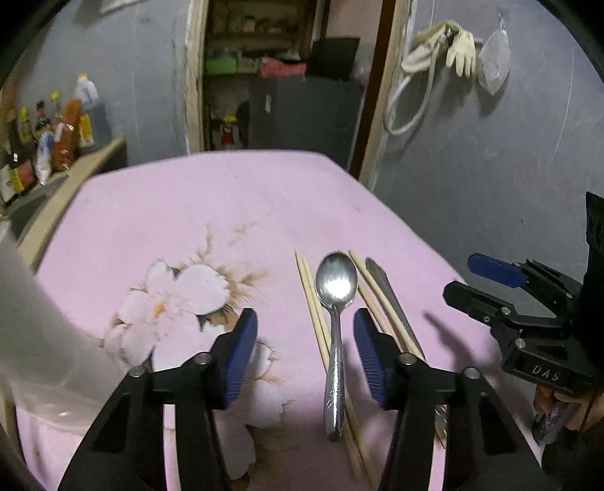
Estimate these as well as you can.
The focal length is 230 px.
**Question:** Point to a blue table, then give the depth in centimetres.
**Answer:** There isn't a blue table in this view.

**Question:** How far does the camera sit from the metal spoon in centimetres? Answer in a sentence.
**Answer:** The depth at the metal spoon is 17.5 cm.

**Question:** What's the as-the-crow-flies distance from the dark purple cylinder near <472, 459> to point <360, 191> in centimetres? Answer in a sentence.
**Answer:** There isn't a dark purple cylinder in this view.

